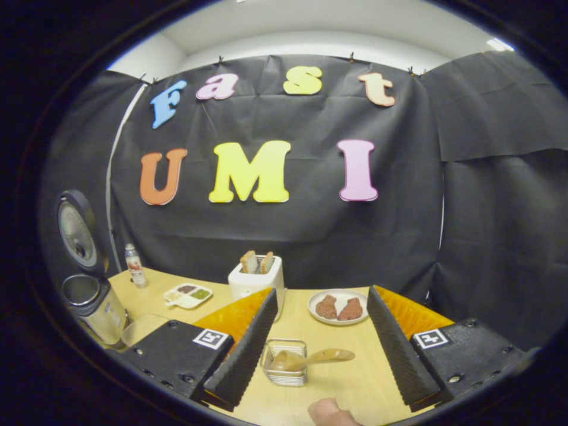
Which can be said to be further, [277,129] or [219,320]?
[277,129]

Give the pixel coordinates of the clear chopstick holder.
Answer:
(286, 362)

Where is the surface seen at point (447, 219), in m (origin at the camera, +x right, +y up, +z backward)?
(0.756, -0.033, -0.644)

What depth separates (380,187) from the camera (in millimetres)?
722

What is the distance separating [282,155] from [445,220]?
2.763 ft

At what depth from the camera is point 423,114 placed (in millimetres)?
676

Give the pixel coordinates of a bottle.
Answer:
(133, 264)

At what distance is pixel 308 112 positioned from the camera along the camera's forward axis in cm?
77.7

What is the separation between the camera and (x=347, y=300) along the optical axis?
1.769 feet

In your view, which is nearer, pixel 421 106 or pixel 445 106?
pixel 445 106

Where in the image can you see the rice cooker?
(92, 307)

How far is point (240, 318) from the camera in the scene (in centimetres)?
10.0

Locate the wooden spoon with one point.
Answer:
(310,357)

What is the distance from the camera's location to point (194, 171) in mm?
804

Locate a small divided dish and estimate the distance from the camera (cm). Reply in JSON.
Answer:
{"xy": [187, 294], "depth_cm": 57.9}

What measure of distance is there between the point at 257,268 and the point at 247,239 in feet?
0.81

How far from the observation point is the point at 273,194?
2.593ft

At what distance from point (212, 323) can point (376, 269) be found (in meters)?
0.81

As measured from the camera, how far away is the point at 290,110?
0.78 meters

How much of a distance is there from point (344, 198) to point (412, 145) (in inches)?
18.52

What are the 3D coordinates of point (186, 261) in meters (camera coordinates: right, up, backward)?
(-0.487, -0.258, -0.808)

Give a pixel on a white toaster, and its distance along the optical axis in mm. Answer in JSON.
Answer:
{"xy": [256, 277], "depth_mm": 459}
